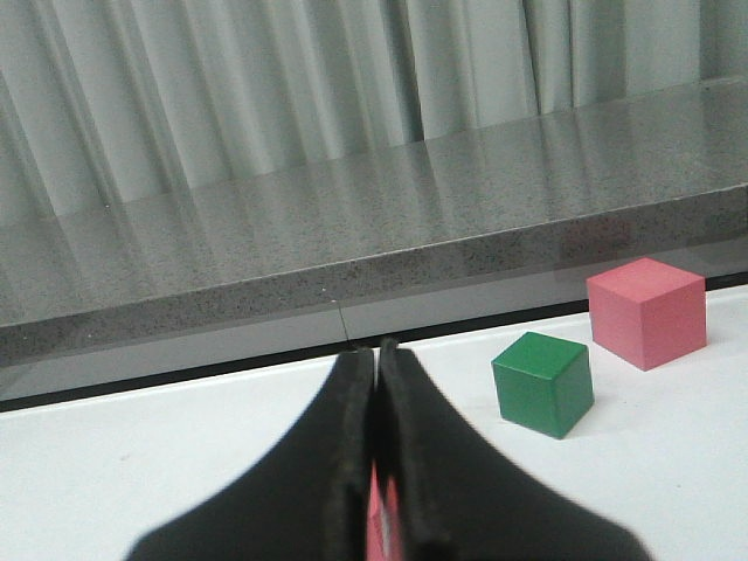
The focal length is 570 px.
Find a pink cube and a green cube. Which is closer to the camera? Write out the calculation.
Pink cube: at (648, 304), depth ≈ 43.0 cm
Green cube: at (544, 380), depth ≈ 38.5 cm
Depths: 38.5 < 43.0
Closer to the camera: green cube
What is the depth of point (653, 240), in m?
0.520
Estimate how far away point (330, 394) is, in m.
0.098
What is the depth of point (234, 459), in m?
0.459
